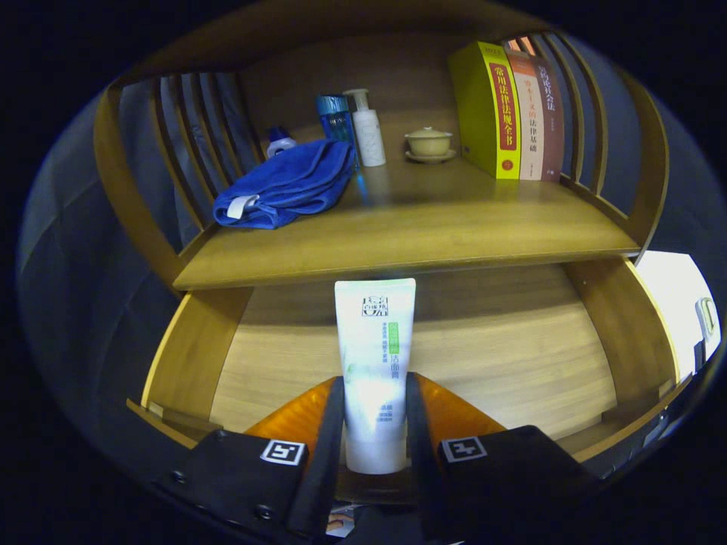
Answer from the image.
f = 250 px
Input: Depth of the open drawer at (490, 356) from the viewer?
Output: 247 millimeters
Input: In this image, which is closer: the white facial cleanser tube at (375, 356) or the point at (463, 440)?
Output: the point at (463, 440)
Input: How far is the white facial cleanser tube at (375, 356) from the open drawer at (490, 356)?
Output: 203 millimeters
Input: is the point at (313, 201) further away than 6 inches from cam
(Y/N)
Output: Y
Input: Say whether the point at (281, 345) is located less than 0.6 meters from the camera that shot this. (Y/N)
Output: Y
